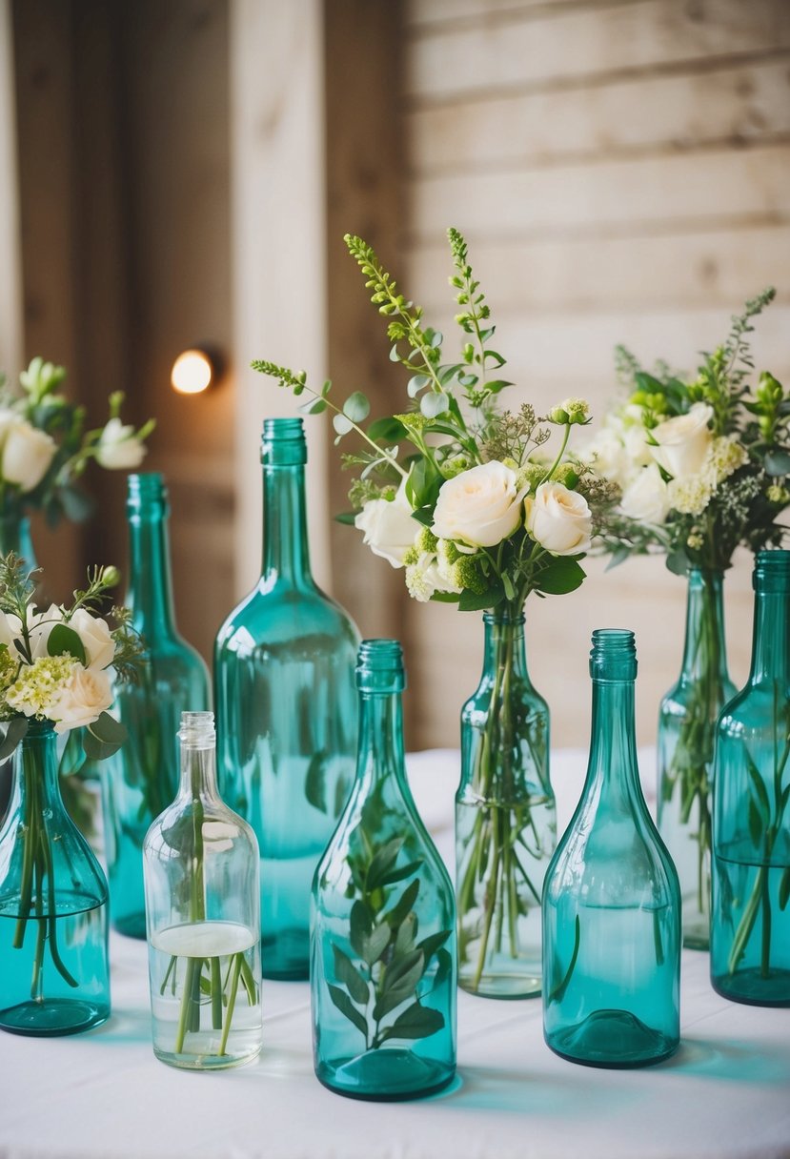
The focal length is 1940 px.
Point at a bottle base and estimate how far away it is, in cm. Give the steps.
Position in the image: (385, 1076)
Edge pixels: (315, 1074), (455, 1076)
Size in pixels = sqrt((455 - 315)^2 + (1076 - 1074)^2) = 140 px
Real size: about 7.5 cm
Distance = focal length * real size / size in pixels = 1940 * 7.5 / 140 = 103.9 cm
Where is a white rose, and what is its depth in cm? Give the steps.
Position in the image: (478, 505)
Edge pixels: (434, 533), (515, 484)
Size in pixels = sqrt((515 - 434)^2 + (533 - 484)^2) = 95 px
Real size: about 5.3 cm
Distance = focal length * real size / size in pixels = 1940 * 5.3 / 95 = 108.2 cm
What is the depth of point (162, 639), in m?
1.327
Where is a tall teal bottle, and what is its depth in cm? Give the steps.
Position in the image: (284, 706)
Edge pixels: (284, 418), (289, 975)
Size in pixels = sqrt((289 - 284)^2 + (975 - 418)^2) = 557 px
Real size: about 35.4 cm
Distance = focal length * real size / size in pixels = 1940 * 35.4 / 557 = 123.3 cm
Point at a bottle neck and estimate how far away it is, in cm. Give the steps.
Position in the image: (613, 743)
Edge pixels: (612, 681), (616, 801)
Size in pixels = sqrt((616 - 612)^2 + (801 - 681)^2) = 120 px
Real size: about 6.8 cm
Distance = focal length * real size / size in pixels = 1940 * 6.8 / 120 = 109.9 cm
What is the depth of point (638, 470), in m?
1.288
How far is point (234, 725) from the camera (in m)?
1.237
